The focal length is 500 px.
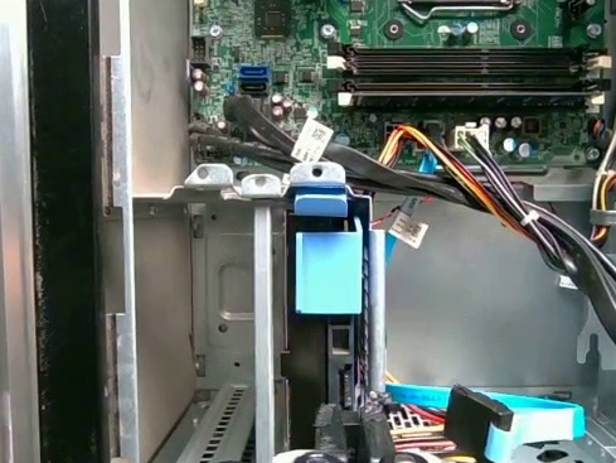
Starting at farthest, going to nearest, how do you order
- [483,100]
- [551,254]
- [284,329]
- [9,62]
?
[9,62] > [483,100] > [551,254] > [284,329]

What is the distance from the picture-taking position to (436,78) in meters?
0.287

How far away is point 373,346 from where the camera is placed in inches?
6.67

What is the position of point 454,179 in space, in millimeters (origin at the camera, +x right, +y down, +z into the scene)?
(75, -26, 252)

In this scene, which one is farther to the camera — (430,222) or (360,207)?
(430,222)

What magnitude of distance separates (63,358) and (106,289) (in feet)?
0.074

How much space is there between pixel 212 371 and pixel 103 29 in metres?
0.226

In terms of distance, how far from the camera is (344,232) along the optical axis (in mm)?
159

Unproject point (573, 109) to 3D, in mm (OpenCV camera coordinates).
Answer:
(157, -72, 287)

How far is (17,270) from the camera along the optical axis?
1.059 ft

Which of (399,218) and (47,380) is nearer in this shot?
(47,380)

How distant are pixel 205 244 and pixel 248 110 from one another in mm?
104

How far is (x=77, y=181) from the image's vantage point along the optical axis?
142mm

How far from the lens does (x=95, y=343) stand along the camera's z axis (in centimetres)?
14.4

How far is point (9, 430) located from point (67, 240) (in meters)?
0.261

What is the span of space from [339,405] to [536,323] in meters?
0.206

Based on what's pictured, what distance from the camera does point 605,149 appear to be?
28.7cm

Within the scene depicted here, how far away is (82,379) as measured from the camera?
14.5cm

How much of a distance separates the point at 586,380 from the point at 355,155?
0.224 metres

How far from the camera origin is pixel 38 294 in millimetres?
144

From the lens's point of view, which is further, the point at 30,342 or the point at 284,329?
the point at 30,342

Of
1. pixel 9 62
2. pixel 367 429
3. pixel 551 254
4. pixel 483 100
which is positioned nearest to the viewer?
pixel 367 429

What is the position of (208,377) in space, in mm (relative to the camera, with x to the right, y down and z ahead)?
(-63, 92, 316)
